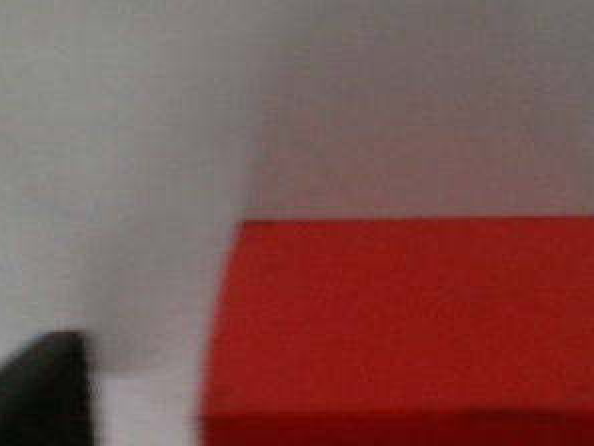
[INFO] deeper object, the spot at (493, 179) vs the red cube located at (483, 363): spot at (493, 179)
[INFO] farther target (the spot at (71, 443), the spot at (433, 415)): spot at (71, 443)
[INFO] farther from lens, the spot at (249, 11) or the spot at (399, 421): spot at (249, 11)
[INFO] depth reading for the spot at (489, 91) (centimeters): 11.6
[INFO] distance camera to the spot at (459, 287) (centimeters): 10.4
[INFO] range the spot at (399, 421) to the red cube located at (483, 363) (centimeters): 1.2
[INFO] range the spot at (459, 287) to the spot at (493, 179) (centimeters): 2.3
